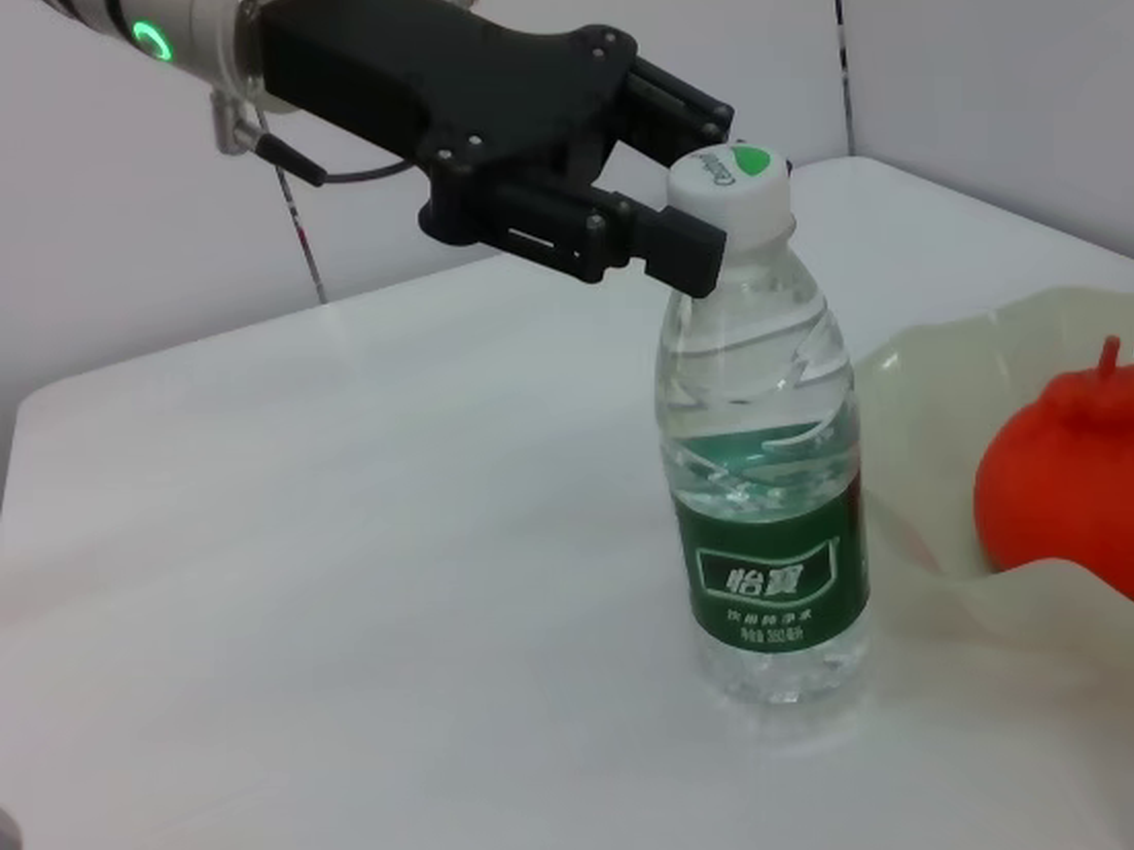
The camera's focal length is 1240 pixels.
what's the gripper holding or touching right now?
the water bottle, near its cap
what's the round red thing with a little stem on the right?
It looks like a red fruit or vegetable, possibly a fake one.
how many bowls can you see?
There is one bowl, partly cut off at the right edge.
How wide is the bottle at 772,515, so I know how far to open the claw? Use centimetres. Number only.
6.0
What's your best estimate of how long the bottle at 772,515 is? Use centimetres. Number only.
18.0
